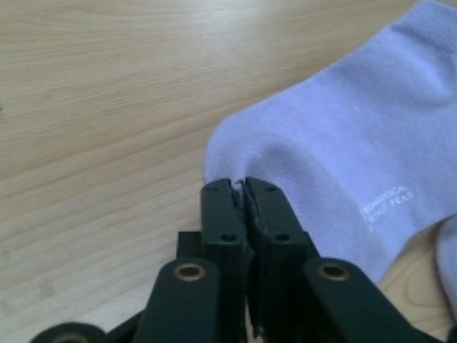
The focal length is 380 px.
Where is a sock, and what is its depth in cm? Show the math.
Position in the image: (424, 122)
Edge pixels: (341, 61), (443, 218)
Size in pixels = √((443 - 341)² + (218 - 61)²) = 187 px
True size ≈ 8.2 cm
Distance from the camera = focal length · true size / size in pixels = 380 · 8.2 / 187 = 16.7 cm
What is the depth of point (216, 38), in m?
0.245
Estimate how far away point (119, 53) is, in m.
0.229
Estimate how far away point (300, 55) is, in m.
0.247
